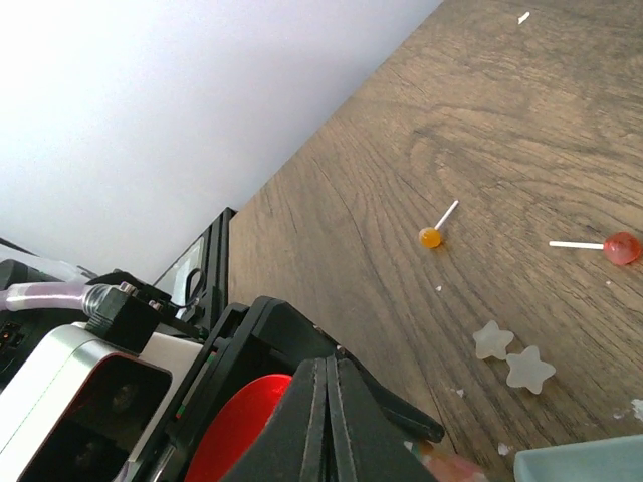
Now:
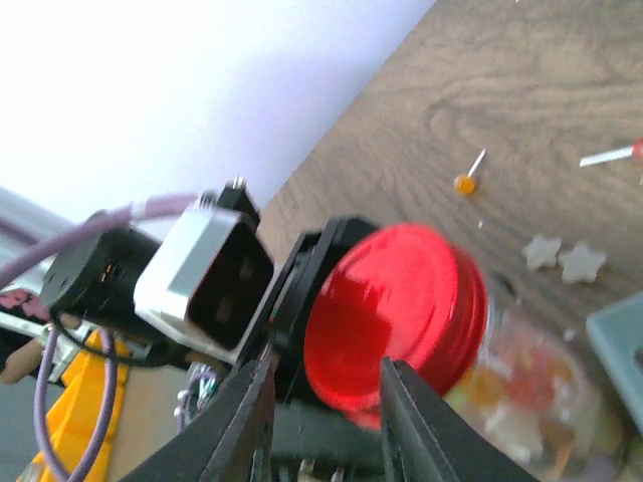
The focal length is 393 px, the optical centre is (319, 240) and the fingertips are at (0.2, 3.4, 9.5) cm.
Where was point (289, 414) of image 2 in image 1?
out of view
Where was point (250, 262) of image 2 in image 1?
[132, 387]
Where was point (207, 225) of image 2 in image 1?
[67, 360]
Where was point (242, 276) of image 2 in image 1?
[117, 407]
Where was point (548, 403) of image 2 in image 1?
out of view
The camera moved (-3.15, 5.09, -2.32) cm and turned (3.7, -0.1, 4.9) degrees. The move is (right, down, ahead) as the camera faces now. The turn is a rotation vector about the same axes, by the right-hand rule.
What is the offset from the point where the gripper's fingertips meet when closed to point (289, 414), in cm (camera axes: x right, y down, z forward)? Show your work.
In image 1: out of view, so can't triangulate
Estimated depth ~ 14.8 cm
Right of the camera = (x - centre x) * depth / focal length = (289 - 319) * 14.8 / 393 = -1.1 cm
Down from the camera = (y - centre y) * depth / focal length = (414 - 240) * 14.8 / 393 = 6.6 cm
Offset = (right, down, depth) - fingertips = (-1.1, 6.6, 14.8) - (0.2, 3.4, 9.5) = (-1.3, 3.2, 5.3) cm
If I closed now, would that point be between the fingertips? no
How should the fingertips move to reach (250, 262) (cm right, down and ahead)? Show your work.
In image 1: (132, 387)
Lens distortion: small
Corrected for the turn = (132, 387) rotated by (-3.7, 0.1, -4.9) degrees = (142, 433)
Parallax in y = 433 - 262 = 171 px
Pixels from centre = 433 - 240 = 193 px
Depth = (focal length * move down - pixels from centre * move ahead) / parallax = (393 * 5.09 - 193 * (-2.32)) / 171 = (2000.37 - (-447.76)) / 171 = 2448.13 / 171 = 14.3 cm
Right of the camera = (x - centre x) * depth / focal length = (250 - 319) * 14.3 / 393 = -2.5 cm
Down from the camera = (y - centre y) * depth / focal length = (262 - 240) * 14.3 / 393 = 0.8 cm
Offset = (right, down, depth) - fingertips = (-2.5, 0.8, 14.3) - (0.2, 3.4, 9.5) = (-2.7, -2.6, 4.8) cm
If I closed now, would that point be between the fingertips? no
